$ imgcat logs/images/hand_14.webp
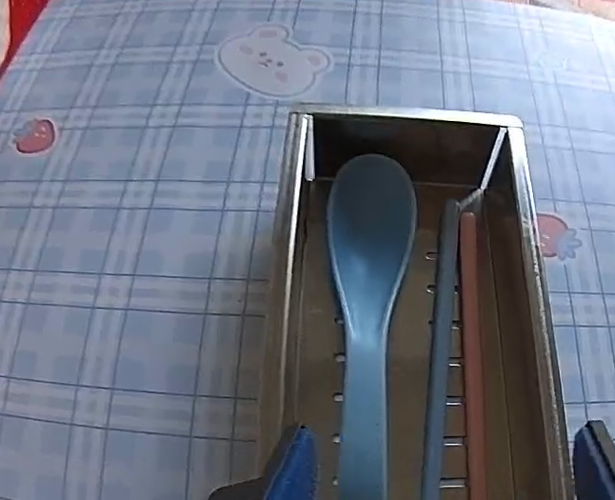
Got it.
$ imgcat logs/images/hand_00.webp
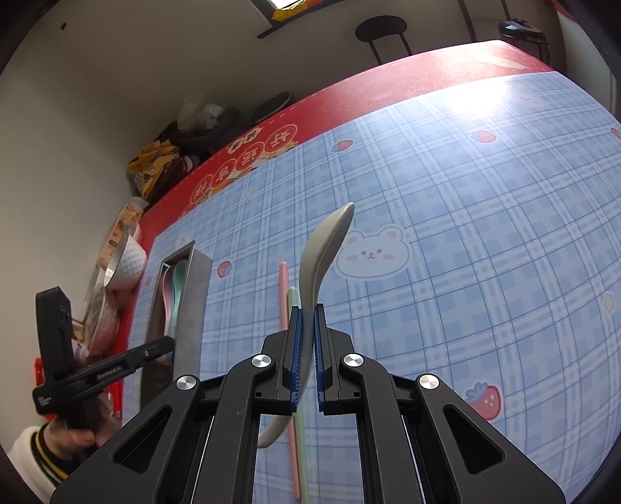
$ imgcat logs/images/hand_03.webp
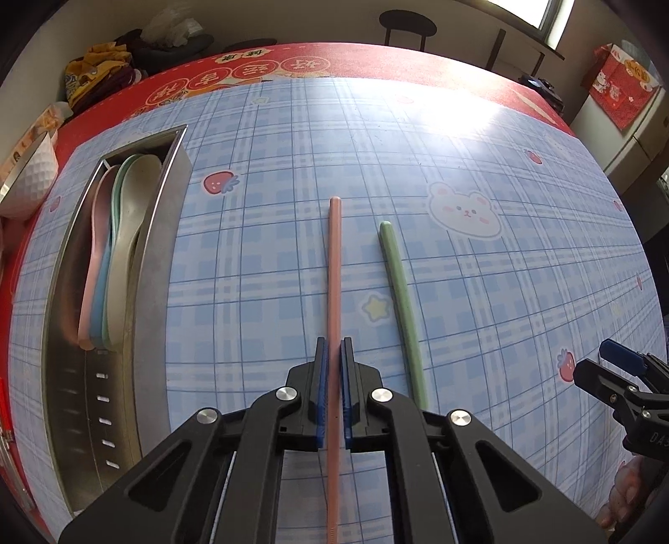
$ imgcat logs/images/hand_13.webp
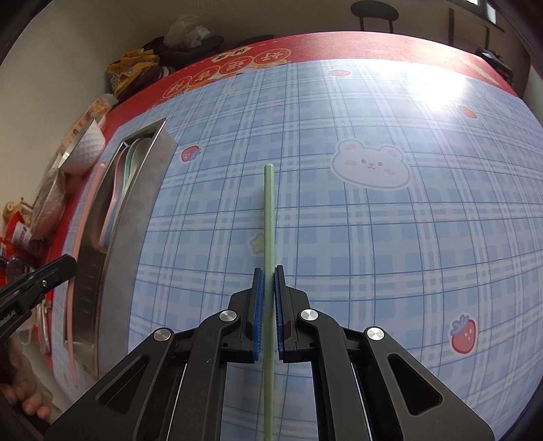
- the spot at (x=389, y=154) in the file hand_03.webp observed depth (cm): 19.3
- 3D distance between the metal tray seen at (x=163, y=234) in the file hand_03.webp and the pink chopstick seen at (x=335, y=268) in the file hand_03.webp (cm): 10.8
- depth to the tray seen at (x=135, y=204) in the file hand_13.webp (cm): 17.2
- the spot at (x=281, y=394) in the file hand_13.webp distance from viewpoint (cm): 10.1
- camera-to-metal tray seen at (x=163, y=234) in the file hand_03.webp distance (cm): 13.1
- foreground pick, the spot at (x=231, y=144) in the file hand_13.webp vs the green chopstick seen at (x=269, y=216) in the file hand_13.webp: green chopstick seen at (x=269, y=216) in the file hand_13.webp
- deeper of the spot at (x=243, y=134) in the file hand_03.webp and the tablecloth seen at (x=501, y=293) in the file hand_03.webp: spot at (x=243, y=134) in the file hand_03.webp
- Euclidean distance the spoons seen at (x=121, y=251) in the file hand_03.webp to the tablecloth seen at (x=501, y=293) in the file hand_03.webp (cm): 25.0
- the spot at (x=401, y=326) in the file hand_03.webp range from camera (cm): 13.8
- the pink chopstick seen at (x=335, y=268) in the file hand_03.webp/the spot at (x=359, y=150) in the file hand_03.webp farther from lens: spot at (x=359, y=150) in the file hand_03.webp
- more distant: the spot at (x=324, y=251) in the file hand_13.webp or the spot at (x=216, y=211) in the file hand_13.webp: spot at (x=216, y=211) in the file hand_13.webp
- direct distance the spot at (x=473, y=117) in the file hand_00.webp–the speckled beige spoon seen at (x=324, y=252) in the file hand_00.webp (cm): 26.6
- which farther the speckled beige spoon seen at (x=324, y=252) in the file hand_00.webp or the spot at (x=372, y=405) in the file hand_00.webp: speckled beige spoon seen at (x=324, y=252) in the file hand_00.webp
